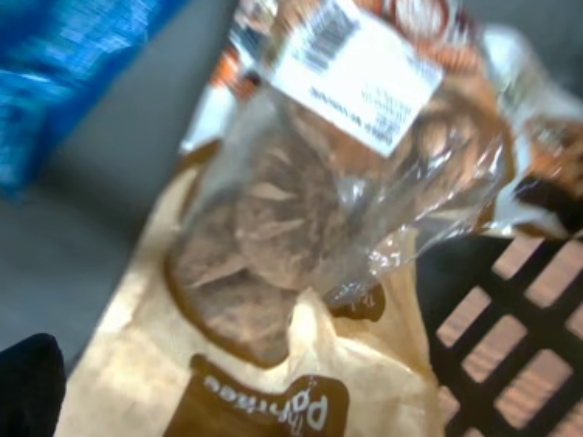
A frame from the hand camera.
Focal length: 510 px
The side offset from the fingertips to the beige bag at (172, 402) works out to 0.052m to the left.
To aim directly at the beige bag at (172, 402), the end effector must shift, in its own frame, down.
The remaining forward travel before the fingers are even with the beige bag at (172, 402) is 0.055m.
